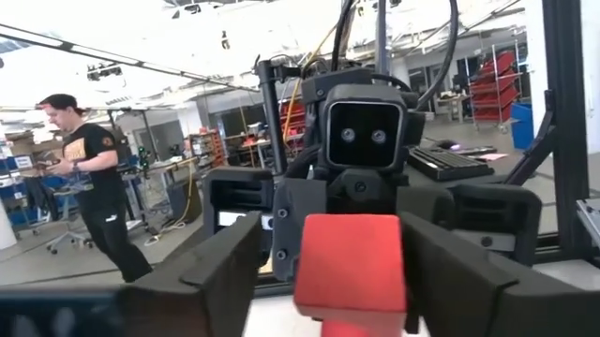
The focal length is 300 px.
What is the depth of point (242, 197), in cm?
19.0
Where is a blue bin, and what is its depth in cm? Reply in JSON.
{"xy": [521, 113], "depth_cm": 417.2}
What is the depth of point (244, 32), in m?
4.601
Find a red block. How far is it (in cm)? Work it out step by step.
Pixel: (351, 291)
Edge pixels: (296, 275), (403, 275)
Apparent size = 403 - 296 = 107 px
Physical size ~ 3.1 cm
Distance = focal length * physical size / apparent size = 300 * 3.1 / 107 = 8.7 cm
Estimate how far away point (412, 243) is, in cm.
9.2
